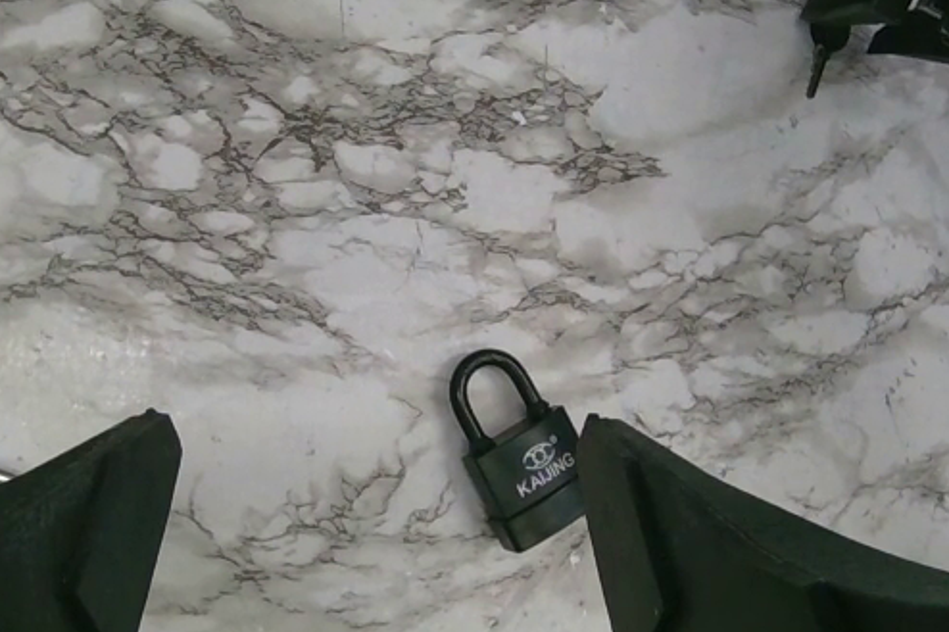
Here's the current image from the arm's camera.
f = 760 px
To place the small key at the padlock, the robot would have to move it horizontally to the left in the image.
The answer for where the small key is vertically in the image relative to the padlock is up.
